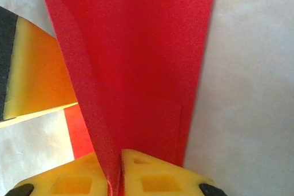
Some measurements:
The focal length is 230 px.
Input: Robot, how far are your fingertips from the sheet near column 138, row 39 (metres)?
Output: 0.053
